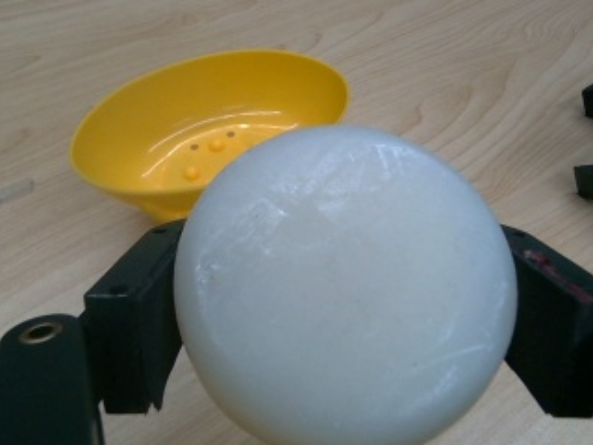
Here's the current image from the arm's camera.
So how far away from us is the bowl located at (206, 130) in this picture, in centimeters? Roughly 21 centimeters.
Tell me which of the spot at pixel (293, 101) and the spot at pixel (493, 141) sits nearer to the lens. The spot at pixel (293, 101) sits closer.
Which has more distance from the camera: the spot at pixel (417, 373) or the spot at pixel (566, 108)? The farther one is the spot at pixel (566, 108).
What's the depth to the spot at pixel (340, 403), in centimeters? The spot at pixel (340, 403) sits about 6 centimeters away.
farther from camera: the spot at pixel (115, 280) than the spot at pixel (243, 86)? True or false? false
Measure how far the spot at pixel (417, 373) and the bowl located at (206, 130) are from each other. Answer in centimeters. Around 18 centimeters.
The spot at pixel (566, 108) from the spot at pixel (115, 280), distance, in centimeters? Around 33 centimeters.
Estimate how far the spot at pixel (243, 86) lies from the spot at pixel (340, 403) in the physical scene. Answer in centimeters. Just about 18 centimeters.
